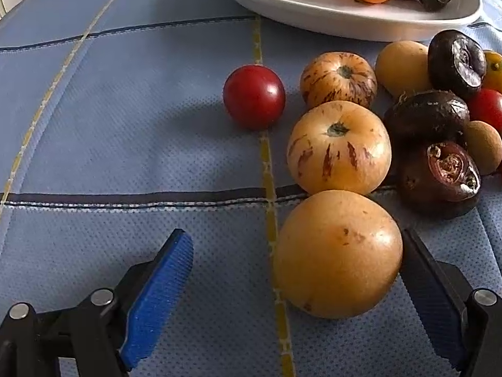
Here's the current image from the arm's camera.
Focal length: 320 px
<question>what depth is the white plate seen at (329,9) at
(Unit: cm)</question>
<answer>18.1 cm.</answer>
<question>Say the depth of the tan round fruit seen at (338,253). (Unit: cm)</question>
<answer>9.4 cm.</answer>
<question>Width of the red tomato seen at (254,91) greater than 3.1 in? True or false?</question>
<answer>False.</answer>
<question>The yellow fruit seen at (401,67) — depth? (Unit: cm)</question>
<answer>17.2 cm.</answer>
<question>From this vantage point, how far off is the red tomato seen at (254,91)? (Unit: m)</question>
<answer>0.151 m.</answer>
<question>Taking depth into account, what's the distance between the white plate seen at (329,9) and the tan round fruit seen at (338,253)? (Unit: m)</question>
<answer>0.146 m.</answer>
